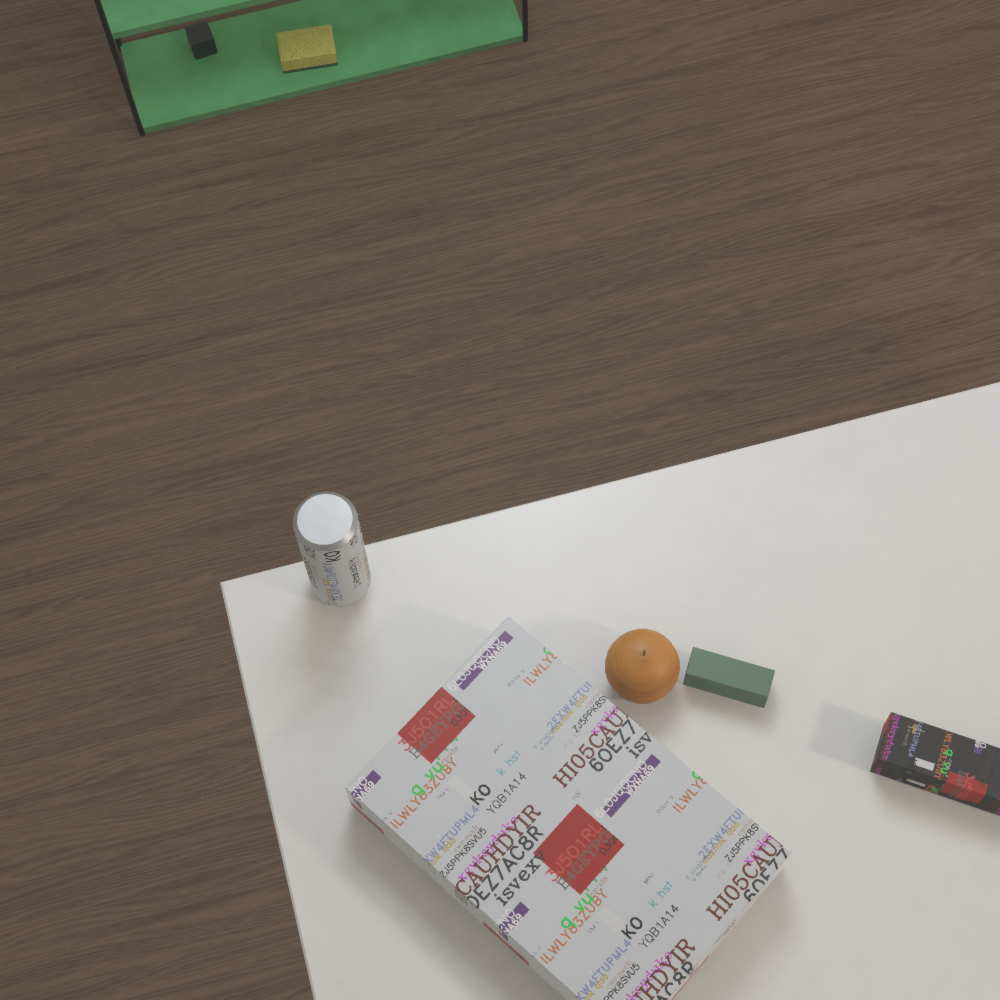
Which is the closer of the two, the surface at [573, 419] or the can at [332, 548]? Format: JSON
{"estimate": "can at [332, 548]"}
Which is the closer of the two, the surface at [472, 10] or the box at [566, 826]? Format: JSON
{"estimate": "box at [566, 826]"}
Which is the closer of the two, the surface at [690, 323] or the surface at [587, 702]? Format: JSON
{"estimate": "surface at [587, 702]"}
Which is the closer of the two, the surface at [641, 19] or the block at [728, 677]? Format: JSON
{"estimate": "block at [728, 677]"}
Which is the closer of the two, the surface at [582, 849] or the surface at [201, 424]? Format: JSON
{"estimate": "surface at [582, 849]"}
Could you work out the distance between the block at [728, 677] and the box at [566, 826] (m)? Format: JSON
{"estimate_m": 0.19}
What is the direct line distance between the surface at [641, 19] and the can at [332, 548] (m)? Format: JSON
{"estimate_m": 1.68}
